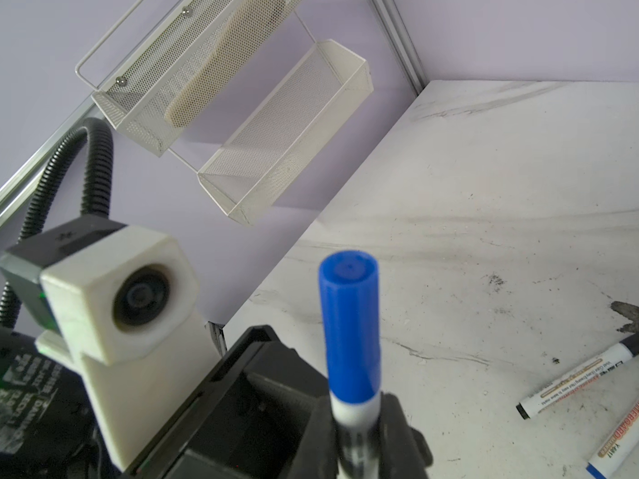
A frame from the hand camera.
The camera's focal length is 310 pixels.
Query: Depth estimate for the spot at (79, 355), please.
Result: Depth: 98 mm.
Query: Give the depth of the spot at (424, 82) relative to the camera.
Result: Its depth is about 692 mm.
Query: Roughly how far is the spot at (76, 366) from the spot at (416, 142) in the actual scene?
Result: About 595 mm apart.
